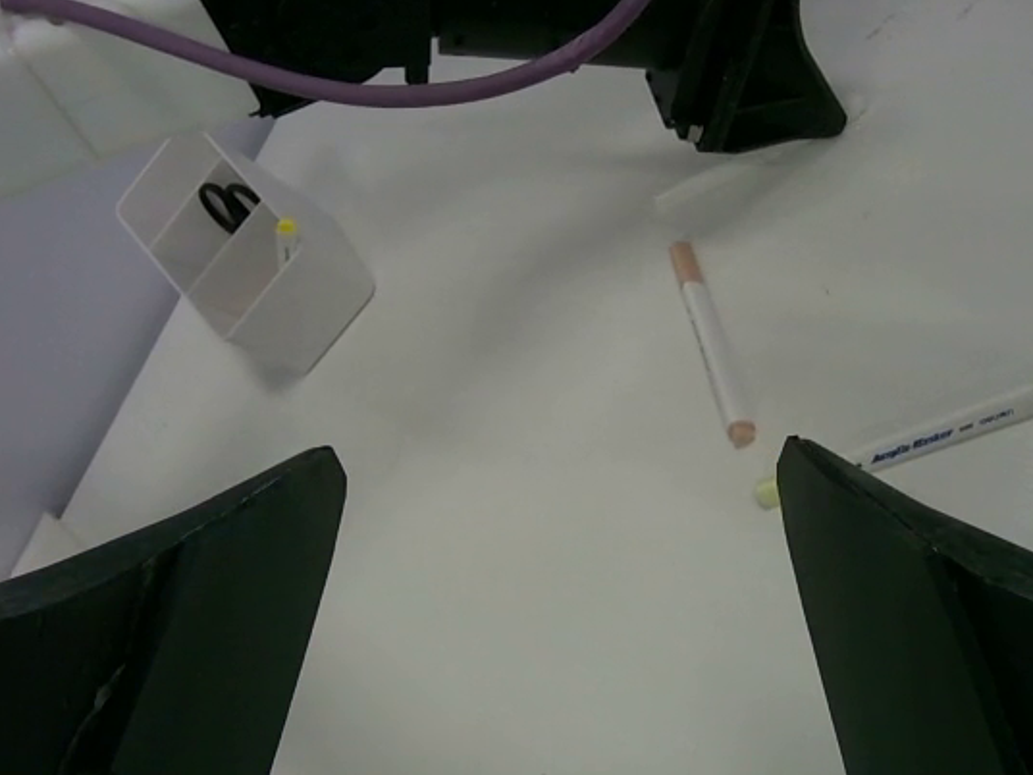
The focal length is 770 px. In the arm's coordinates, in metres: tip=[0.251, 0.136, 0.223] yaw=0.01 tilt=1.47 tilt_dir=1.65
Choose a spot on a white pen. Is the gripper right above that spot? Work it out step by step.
White pen: at (712, 340)
Where the gripper would land: (861, 643)
Gap right in the picture ≈ -0.041 m
Gap up in the picture ≈ 0.146 m
Picture right, in the arm's axes = (cos(yaw), sin(yaw)) = (cos(0.01), sin(0.01)) = (1.000, 0.010)
Picture up, in the arm's axes = (-sin(yaw), cos(yaw)) = (-0.010, 1.000)
Move = gap right × picture right + gap up × picture up = -0.041 × (1.000, 0.010) + 0.146 × (-0.010, 1.000) = (-0.042, 0.146) m
Goal = tip + move = (0.251, 0.136) + (-0.042, 0.146) = (0.209, 0.282) m
Distance to move = √((-0.042)² + 0.146²) = 0.152 m
Lined up (within 0.02 m)? 0.152 ≥ 0.02, so no
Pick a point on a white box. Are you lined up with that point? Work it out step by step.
White box: at (284, 315)
Where the gripper would land: (861, 643)
Gap right in the picture ≈ -0.332 m
Gap up in the picture ≈ 0.249 m
Picture right, in the arm's axes = (cos(yaw), sin(yaw)) = (cos(0.01), sin(0.01)) = (1.000, 0.010)
Picture up, in the arm's axes = (-sin(yaw), cos(yaw)) = (-0.010, 1.000)
Move = gap right × picture right + gap up × picture up = -0.332 × (1.000, 0.010) + 0.249 × (-0.010, 1.000) = (-0.334, 0.246) m
Goal = tip + move = (0.251, 0.136) + (-0.334, 0.246) = (-0.083, 0.382) m
Distance to move = √((-0.334)² + 0.246²) = 0.415 m
Lined up (within 0.02 m)? 0.415 ≥ 0.02, so no
